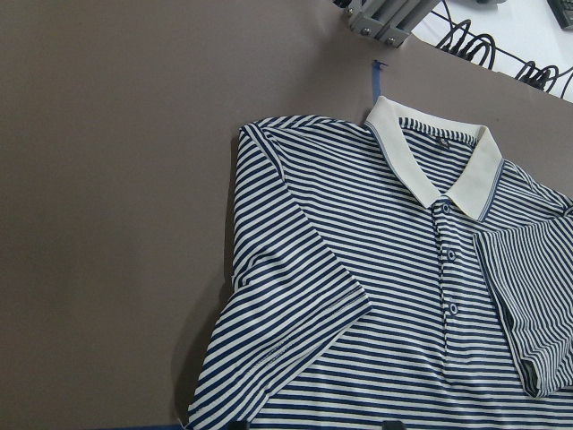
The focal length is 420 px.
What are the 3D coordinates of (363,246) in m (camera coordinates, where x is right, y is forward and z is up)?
(0.065, 0.358, -0.025)

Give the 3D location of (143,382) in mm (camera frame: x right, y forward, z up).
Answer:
(-89, 260, -103)

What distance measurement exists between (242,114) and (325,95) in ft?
0.313

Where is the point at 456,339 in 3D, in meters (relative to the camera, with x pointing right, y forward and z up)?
(0.150, 0.368, -0.108)

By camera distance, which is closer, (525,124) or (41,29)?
(41,29)

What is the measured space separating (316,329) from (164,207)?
0.144 m

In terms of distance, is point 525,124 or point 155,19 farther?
point 525,124

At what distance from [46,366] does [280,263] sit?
0.162 m

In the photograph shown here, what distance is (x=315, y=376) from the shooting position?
306 millimetres

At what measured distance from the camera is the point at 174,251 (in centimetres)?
29.4

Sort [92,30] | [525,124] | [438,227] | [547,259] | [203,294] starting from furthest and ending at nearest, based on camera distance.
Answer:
[525,124], [547,259], [438,227], [92,30], [203,294]

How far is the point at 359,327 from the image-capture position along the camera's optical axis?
1.087 feet

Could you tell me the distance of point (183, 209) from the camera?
1.006ft

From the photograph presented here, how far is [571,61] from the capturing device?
0.895 metres

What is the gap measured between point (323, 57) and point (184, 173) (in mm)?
200

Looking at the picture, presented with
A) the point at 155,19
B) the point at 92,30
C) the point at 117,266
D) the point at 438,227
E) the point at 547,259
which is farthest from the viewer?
the point at 547,259

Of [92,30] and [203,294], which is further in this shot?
[92,30]

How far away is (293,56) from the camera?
1.320ft

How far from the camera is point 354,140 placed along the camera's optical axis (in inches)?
15.44

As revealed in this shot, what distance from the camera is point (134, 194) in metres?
0.294

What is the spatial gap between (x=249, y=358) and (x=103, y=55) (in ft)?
0.817

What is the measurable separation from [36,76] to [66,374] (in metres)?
0.201

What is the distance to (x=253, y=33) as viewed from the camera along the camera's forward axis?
38.9 centimetres
